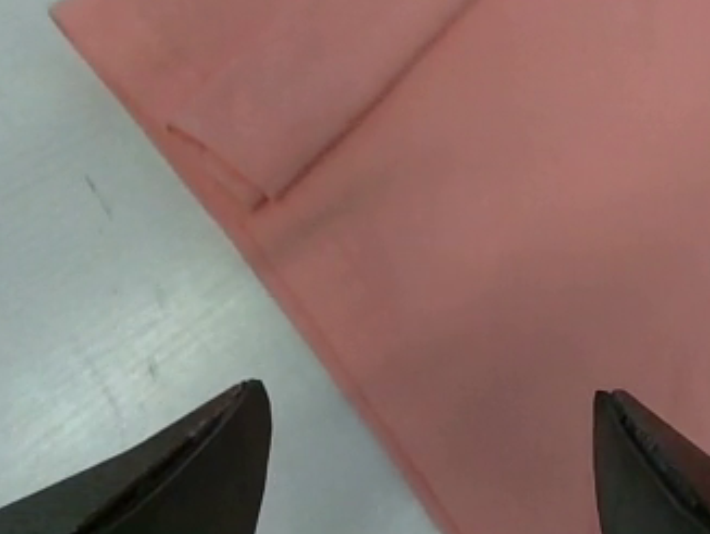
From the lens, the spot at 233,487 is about 13.0 centimetres away.
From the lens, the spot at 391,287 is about 31.5 centimetres away.
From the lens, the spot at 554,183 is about 32.2 centimetres away.
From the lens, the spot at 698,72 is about 32.8 centimetres away.
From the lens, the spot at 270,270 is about 31.5 centimetres away.
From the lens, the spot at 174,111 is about 31.4 centimetres away.
